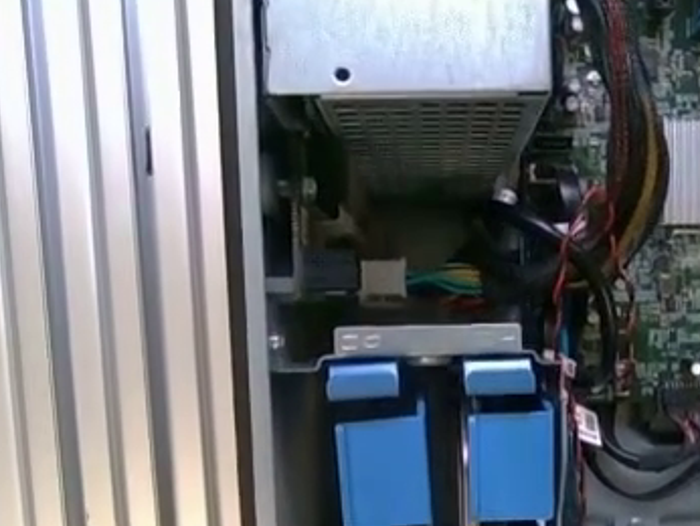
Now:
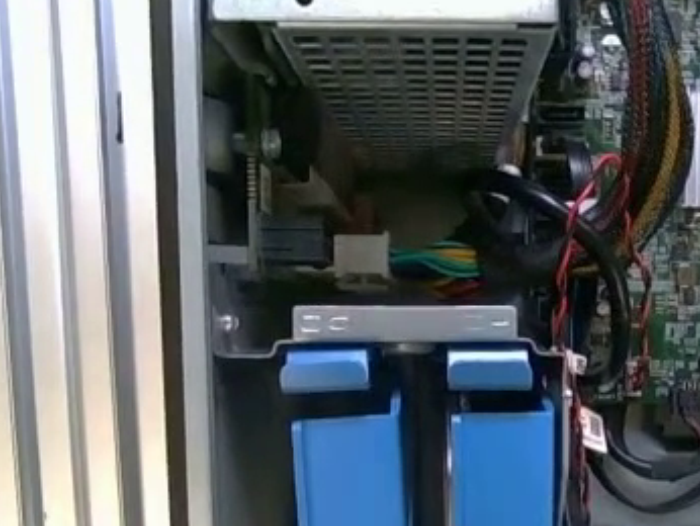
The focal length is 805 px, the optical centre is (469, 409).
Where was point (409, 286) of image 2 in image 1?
[422, 302]
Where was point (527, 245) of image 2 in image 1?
[523, 263]
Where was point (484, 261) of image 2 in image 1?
[487, 280]
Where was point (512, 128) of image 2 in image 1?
[510, 162]
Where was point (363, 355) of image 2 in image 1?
[393, 367]
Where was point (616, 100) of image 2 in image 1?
[600, 129]
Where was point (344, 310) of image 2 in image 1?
[377, 330]
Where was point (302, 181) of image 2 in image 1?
[333, 218]
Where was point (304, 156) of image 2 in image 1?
[332, 194]
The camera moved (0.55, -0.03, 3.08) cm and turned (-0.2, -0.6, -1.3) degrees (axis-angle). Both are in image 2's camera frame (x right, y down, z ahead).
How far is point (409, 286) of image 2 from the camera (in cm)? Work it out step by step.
In image 1: (422, 302)
Lens distortion: small
Corrected for the turn = (422, 302) rotated by (0.2, 0.6, 1.3) degrees = (433, 298)
Shift in x = 433 - 409 = 24 px
Pixels from centre = 433 - 469 = -36 px
Depth = (focal length * move right - pixels from centre * move ahead) / shift = (805 * 0.55 - (-36) * 3.08) / 24 = (442.75 - (-110.88)) / 24 = 553.63 / 24 = 23.1 cm
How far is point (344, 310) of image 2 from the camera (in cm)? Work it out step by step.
In image 1: (377, 330)
Lens distortion: small
Corrected for the turn = (377, 330) rotated by (0.2, 0.6, 1.3) degrees = (387, 325)
Shift in x = 387 - 344 = 43 px
Pixels from centre = 387 - 469 = -82 px
Depth = (focal length * move right - pixels from centre * move ahead) / shift = (805 * 0.55 - (-82) * 3.08) / 43 = (442.75 - (-252.56)) / 43 = 695.31 / 43 = 16.2 cm
